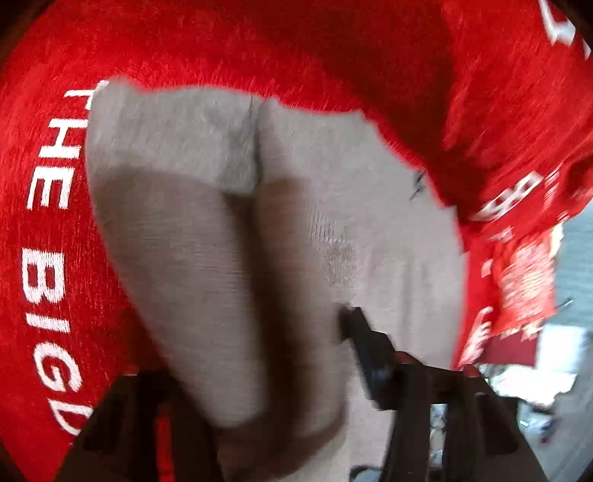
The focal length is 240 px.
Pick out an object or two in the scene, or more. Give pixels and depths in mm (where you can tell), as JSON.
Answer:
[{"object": "grey garment", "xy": [230, 205], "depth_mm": 121}, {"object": "red cloth", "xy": [260, 41]}]

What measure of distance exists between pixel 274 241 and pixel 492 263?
840 millimetres

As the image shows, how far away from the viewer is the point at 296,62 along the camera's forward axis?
13.7cm

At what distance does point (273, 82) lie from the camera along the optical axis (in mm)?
151

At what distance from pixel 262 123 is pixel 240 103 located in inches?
0.80

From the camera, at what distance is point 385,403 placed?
0.241 ft

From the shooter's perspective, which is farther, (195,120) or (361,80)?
(361,80)

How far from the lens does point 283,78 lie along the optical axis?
150mm

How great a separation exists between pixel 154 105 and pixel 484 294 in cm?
83.1

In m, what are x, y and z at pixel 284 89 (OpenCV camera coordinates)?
(-0.010, -0.118, 0.157)

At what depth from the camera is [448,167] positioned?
0.26 m

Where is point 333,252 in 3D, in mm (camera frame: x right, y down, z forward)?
(25, 8, 158)

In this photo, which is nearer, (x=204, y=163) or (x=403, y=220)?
(x=204, y=163)

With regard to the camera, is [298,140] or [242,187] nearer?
[242,187]

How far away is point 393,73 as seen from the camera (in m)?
0.13

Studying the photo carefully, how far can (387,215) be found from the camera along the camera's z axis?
20.4 cm

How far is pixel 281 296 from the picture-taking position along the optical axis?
10.7 cm

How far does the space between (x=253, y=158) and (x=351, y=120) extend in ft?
0.35
